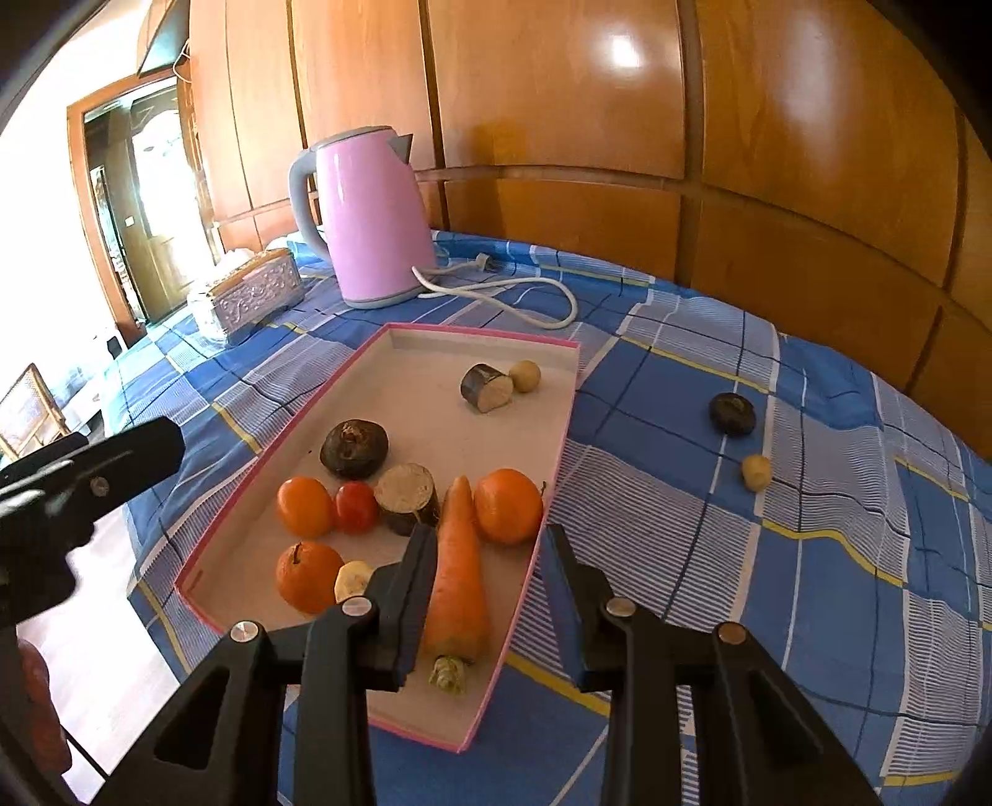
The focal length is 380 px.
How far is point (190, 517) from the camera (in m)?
0.22
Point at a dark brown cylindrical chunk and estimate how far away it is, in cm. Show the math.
Pixel: (404, 491)
Endpoints: (381, 508), (434, 489)
Size in the image = √((434 - 381)² + (508 - 489)²) = 56 px
Actual size ≈ 3.2 cm
Distance = focal length × actual size / size in the image = 380 × 3.2 / 56 = 21.7 cm
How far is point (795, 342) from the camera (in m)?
0.35
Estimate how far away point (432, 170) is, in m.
0.52
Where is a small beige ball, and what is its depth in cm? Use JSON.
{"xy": [756, 469], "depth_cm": 21.9}
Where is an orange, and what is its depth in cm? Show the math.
Pixel: (508, 499)
Endpoints: (508, 469), (508, 544)
Size in the image = 544 - 469 = 75 px
Actual size ≈ 4.0 cm
Distance = focal length × actual size / size in the image = 380 × 4.0 / 75 = 20.3 cm
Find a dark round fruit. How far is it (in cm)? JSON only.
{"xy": [731, 412], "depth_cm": 26.1}
